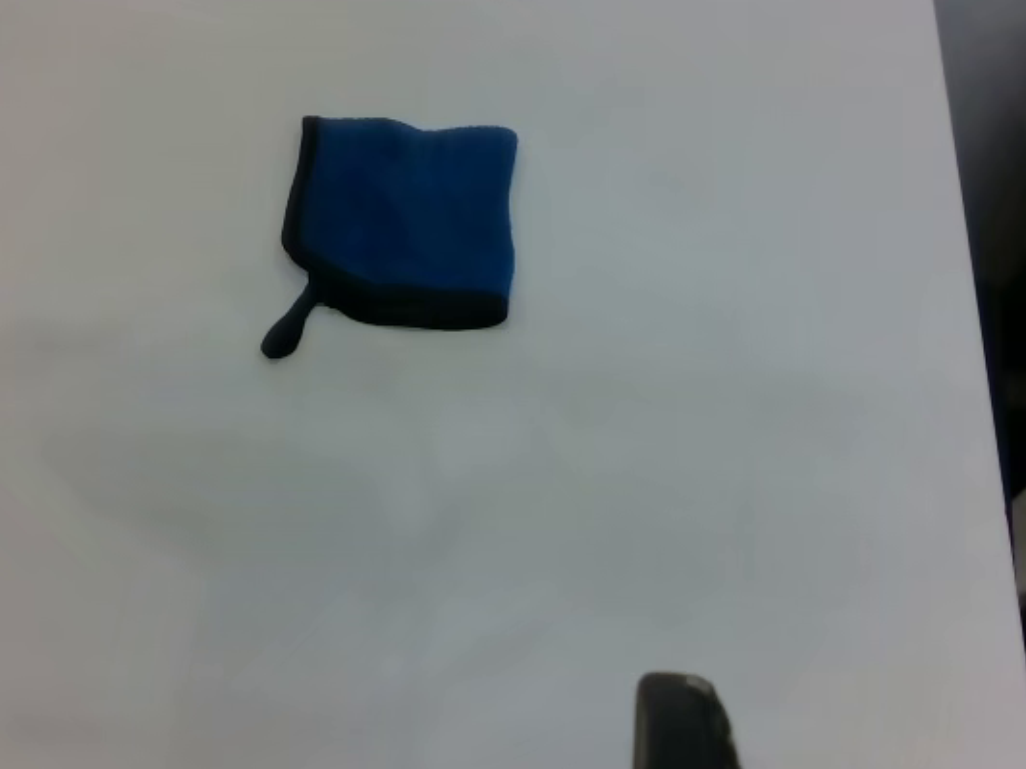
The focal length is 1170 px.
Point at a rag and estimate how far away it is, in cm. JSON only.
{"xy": [411, 220], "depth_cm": 58.4}
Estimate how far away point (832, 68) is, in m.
0.647
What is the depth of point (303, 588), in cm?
49.6
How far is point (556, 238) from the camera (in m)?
0.589
